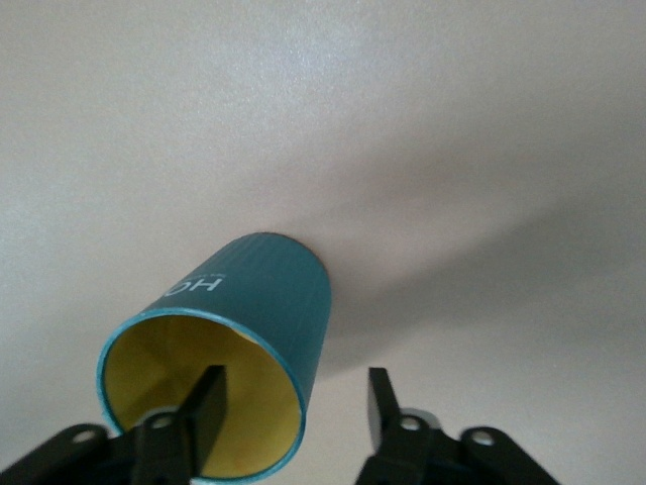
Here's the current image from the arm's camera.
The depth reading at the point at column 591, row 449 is 23.5 centimeters.
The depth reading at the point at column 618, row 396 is 22.1 centimeters.
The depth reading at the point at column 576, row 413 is 22.9 centimeters.
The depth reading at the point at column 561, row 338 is 21.4 centimeters.
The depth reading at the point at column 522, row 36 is 17.1 centimeters.
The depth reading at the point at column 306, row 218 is 21.5 centimeters.
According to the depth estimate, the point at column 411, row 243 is 21.0 centimeters from the camera.
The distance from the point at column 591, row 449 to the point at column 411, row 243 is 17.2 centimeters.
